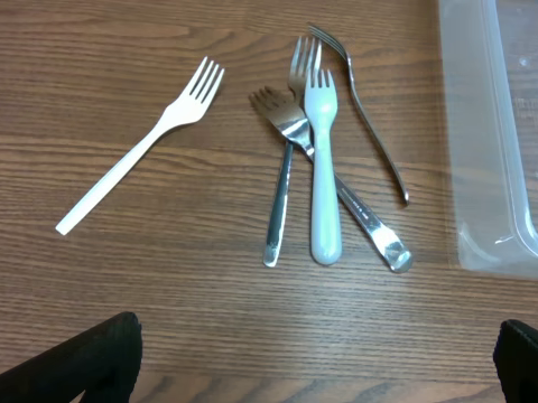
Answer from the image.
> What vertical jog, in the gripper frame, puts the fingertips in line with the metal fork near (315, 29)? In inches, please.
For the arm to point straight at the metal fork near (315, 29), its up/down shift in gripper coordinates is 3 in up.
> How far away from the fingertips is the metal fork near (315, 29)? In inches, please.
The separation between the fingertips and the metal fork near (315, 29) measures 12 in.
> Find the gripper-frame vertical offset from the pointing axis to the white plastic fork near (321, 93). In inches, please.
For the arm to point straight at the white plastic fork near (321, 93), its up/down shift in the tool frame is 1 in up.
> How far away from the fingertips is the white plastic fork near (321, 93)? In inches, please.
The separation between the fingertips and the white plastic fork near (321, 93) measures 9 in.
